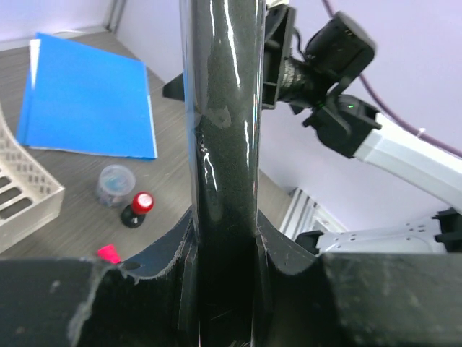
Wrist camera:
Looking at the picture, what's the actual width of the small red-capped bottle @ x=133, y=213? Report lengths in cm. approx. 3.0cm
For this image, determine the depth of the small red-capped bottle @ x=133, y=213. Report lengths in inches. approx. 19.5in
